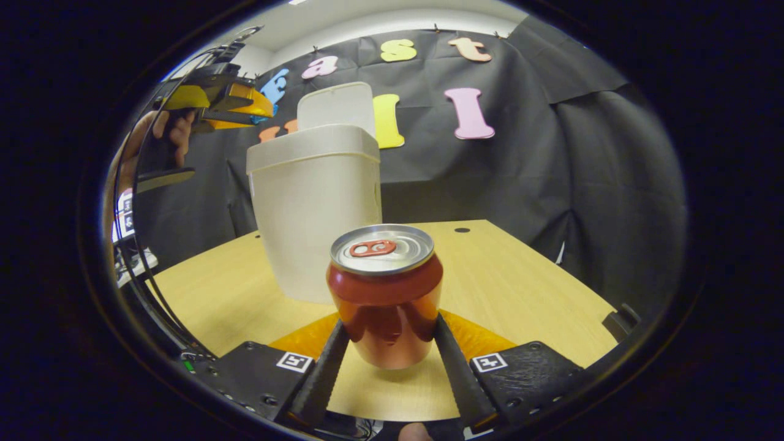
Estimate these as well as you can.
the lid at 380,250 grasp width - 0.051 m
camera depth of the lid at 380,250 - 0.092 m
